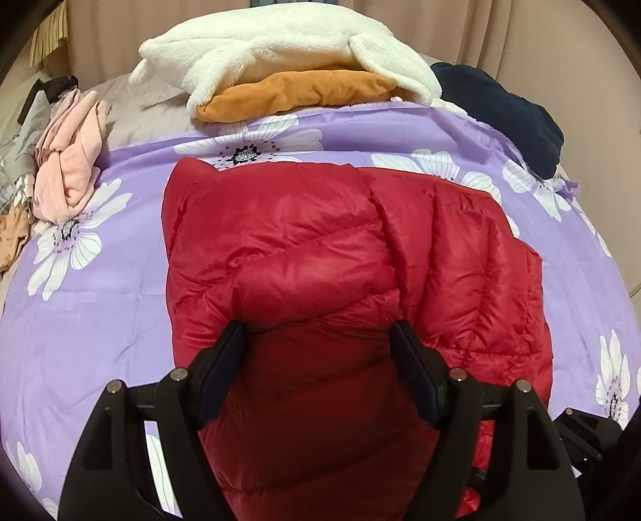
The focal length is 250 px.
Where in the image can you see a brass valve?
no brass valve in view

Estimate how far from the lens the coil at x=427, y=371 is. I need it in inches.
not in the image

